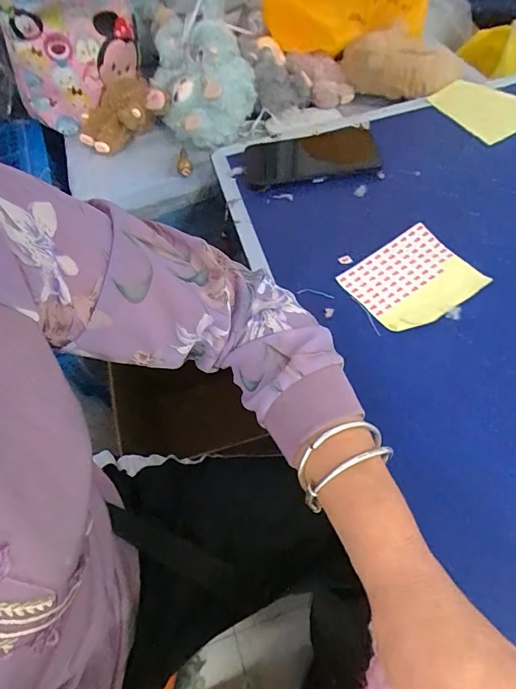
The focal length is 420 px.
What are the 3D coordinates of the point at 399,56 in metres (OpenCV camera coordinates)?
(0.190, -0.387, 0.569)

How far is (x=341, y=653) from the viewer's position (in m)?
0.58

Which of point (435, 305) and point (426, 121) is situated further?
point (426, 121)

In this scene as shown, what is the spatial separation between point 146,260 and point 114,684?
359 millimetres

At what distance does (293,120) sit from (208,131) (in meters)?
0.12

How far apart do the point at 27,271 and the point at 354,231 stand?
1.168ft

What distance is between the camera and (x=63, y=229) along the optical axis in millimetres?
237

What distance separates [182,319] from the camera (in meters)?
0.29

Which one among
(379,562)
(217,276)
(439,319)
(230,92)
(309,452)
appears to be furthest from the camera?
(230,92)

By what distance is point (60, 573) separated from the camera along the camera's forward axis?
0.859 ft

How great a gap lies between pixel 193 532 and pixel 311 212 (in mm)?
389

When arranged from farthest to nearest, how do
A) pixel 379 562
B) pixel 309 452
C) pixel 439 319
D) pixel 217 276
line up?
pixel 439 319 → pixel 217 276 → pixel 309 452 → pixel 379 562

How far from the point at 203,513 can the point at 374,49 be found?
633mm

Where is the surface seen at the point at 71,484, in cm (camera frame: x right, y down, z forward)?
(-11.6, 8.7, 26.5)

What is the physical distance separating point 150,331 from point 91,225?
0.07 metres

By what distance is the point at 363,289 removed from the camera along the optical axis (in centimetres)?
43.9

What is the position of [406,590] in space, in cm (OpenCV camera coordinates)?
(7.6, 12.5, 21.5)

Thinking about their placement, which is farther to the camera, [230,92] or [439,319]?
[230,92]

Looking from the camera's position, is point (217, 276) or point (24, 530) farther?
point (217, 276)

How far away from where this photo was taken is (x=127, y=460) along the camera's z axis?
549mm

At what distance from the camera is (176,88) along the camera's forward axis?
596mm

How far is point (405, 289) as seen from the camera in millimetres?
437

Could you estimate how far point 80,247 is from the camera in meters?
0.24
